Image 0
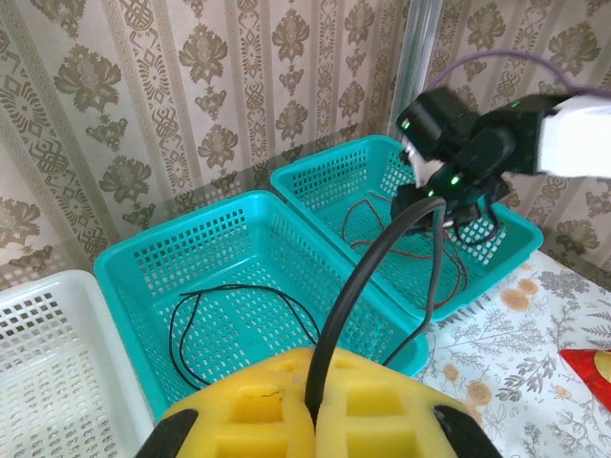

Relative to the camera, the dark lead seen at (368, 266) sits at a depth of eight centimetres.
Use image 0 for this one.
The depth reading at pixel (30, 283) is forty-three centimetres.
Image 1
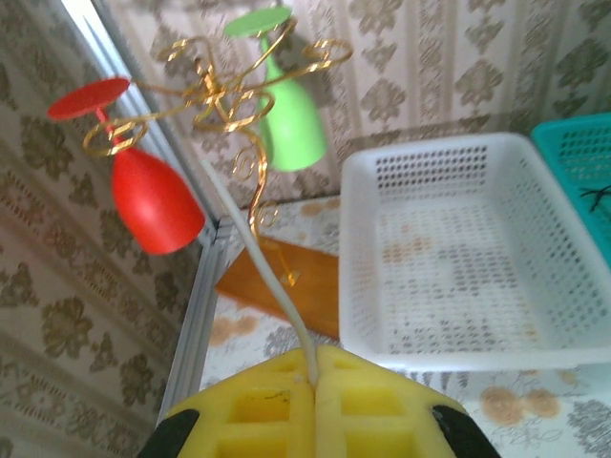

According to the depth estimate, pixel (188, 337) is fifty-six centimetres from the camera.
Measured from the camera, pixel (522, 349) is forty-three centimetres away.
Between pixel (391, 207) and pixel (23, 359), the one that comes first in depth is pixel (23, 359).
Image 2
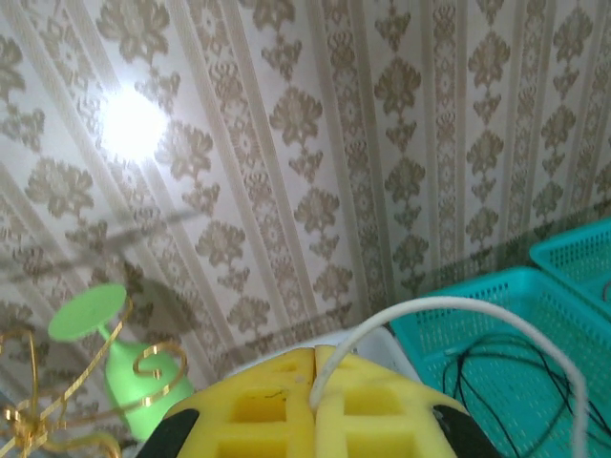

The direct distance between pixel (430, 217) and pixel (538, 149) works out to twenty-two centimetres.
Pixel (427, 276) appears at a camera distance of sixty-six centimetres.
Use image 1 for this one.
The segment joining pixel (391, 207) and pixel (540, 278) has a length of twenty-four centimetres.
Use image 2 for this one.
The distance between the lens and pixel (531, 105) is fifty-six centimetres.
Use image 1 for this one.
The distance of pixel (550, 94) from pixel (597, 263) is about thirty-two centimetres.
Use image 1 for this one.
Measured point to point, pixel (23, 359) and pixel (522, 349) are fifty-two centimetres apart.
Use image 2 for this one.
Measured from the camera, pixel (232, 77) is forty-two centimetres away.
